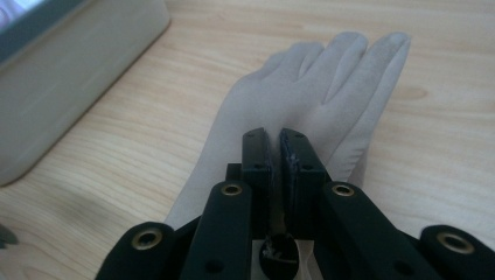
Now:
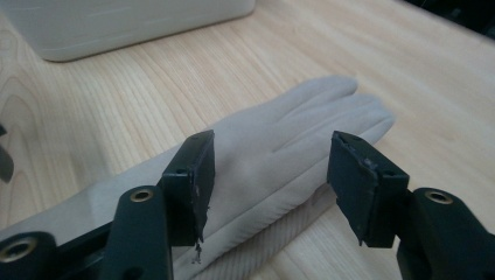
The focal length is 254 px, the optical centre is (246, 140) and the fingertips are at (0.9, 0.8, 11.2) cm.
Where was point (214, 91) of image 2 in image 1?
[197, 112]
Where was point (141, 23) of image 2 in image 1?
[78, 90]
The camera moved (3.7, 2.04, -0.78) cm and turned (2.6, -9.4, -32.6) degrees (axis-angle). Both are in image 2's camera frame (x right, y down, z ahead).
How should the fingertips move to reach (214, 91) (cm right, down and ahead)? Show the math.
Match in image 1: (197, 112)
Lens distortion: small
With the camera's turn undone = (197, 112) rotated by (-2.6, 9.4, 32.6) degrees = (256, 113)
Disparity in x = 256 - 214 = 42 px
Pixels from centre = 256 - 246 = 10 px
Depth = (focal length * move right - pixels from centre * move ahead) / disparity = (254 * 3.7 - 10 * (-0.78)) / 42 = (939.8 - (-7.8)) / 42 = 947.6 / 42 = 22.6 cm
Right of the camera = (x - centre x) * depth / focal length = (214 - 246) * 22.6 / 254 = -2.8 cm
Down from the camera = (y - centre y) * depth / focal length = (91 - 140) * 22.6 / 254 = -4.4 cm
From the fingertips = (right, down, depth) - fingertips = (-2.8, -4.4, 22.6) - (0.9, 0.8, 11.2) = (-3.7, -5.2, 11.4) cm
Between the fingers? no
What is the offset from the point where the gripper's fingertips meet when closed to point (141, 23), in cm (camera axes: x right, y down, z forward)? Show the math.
Match in image 1: (78, 90)
Lens distortion: small
With the camera's turn undone = (78, 90) rotated by (-2.6, 9.4, 32.6) degrees = (176, 40)
Disparity in x = 176 - 141 = 35 px
Pixels from centre = 176 - 246 = -70 px
Depth = (focal length * move right - pixels from centre * move ahead) / disparity = (254 * 3.7 - (-70) * (-0.78)) / 35 = (939.8 - 54.6) / 35 = 885.2 / 35 = 25.3 cm
Right of the camera = (x - centre x) * depth / focal length = (141 - 246) * 25.3 / 254 = -10.5 cm
Down from the camera = (y - centre y) * depth / focal length = (23 - 140) * 25.3 / 254 = -11.7 cm
From the fingertips = (right, down, depth) - fingertips = (-10.5, -11.7, 25.3) - (0.9, 0.8, 11.2) = (-11.4, -12.5, 14.1) cm
Between the fingers? no
